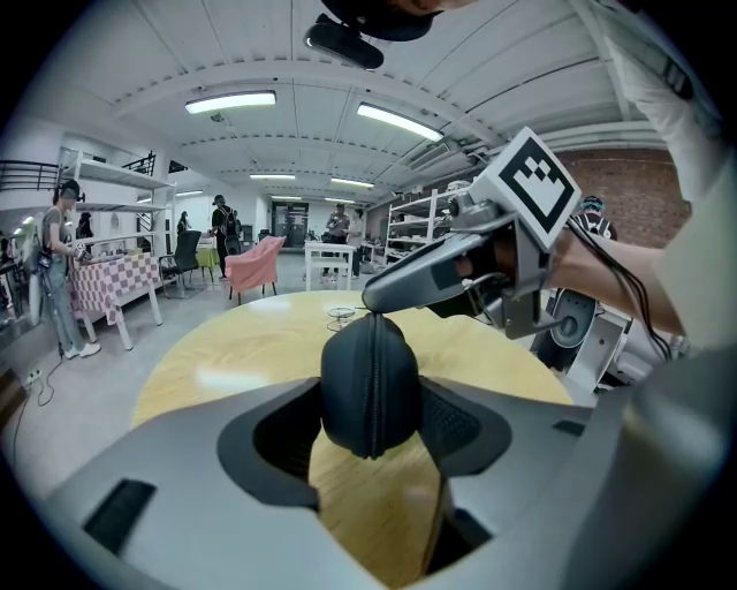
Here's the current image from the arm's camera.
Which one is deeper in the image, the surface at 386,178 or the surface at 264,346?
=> The surface at 386,178.
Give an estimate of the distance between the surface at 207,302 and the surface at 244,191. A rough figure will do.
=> 4.9 m.
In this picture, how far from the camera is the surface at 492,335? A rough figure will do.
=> 0.3 m.
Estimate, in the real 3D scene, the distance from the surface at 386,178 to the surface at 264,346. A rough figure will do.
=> 5.6 m.
